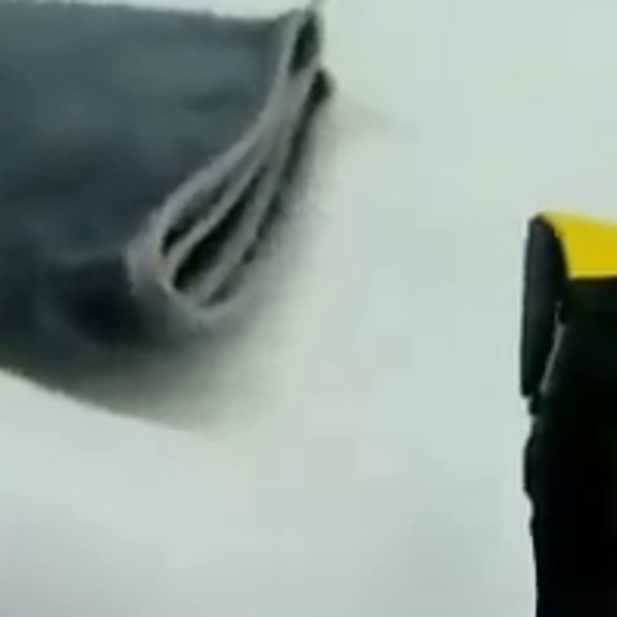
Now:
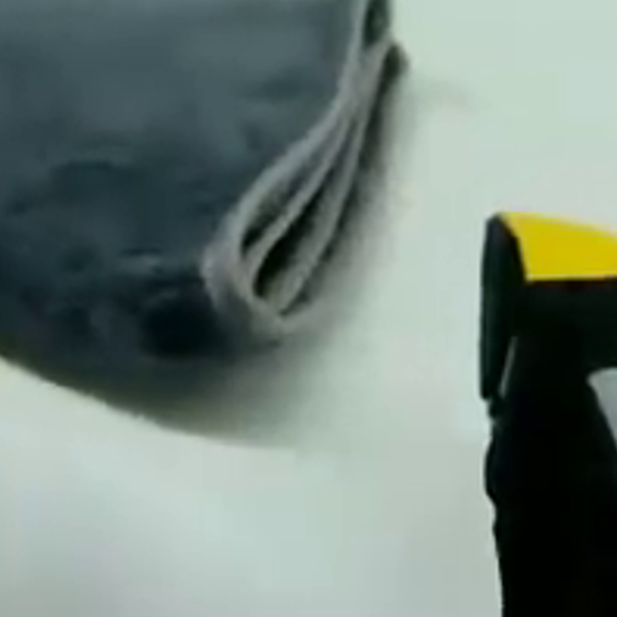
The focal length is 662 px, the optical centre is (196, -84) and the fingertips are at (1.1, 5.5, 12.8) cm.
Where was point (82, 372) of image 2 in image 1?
[14, 353]
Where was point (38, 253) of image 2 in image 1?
out of view
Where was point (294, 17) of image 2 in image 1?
[231, 38]
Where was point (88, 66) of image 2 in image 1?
[39, 76]
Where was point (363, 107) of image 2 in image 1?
[287, 125]
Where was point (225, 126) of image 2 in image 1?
[159, 136]
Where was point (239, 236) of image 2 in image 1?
[161, 235]
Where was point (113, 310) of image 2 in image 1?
[49, 299]
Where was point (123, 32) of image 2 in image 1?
[72, 46]
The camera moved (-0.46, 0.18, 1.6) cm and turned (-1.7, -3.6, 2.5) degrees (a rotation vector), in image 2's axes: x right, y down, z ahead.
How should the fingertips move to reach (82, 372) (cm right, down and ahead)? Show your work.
Same point in image 1: (14, 353)
Lens distortion: too large to triangulate
Estimated depth ≈ 13.9 cm
Right of the camera ≈ -2.9 cm
Down from the camera ≈ 11.7 cm
From the fingertips = (right, down, depth) − fingertips = (-2.9, 11.7, 13.9) − (1.1, 5.5, 12.8) = (-4.0, 6.2, 1.1) cm
Is that point where the fingertips would close? no
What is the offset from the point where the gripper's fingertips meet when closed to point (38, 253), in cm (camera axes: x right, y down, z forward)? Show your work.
Same point in image 1: out of view, so can't triangulate
Estimated depth ≈ 15.4 cm
Right of the camera ≈ -4.1 cm
Down from the camera ≈ 8.8 cm
From the fingertips = (right, down, depth) − fingertips = (-4.1, 8.8, 15.4) − (1.1, 5.5, 12.8) = (-5.2, 3.3, 2.6) cm
Is that point where the fingertips would close? no
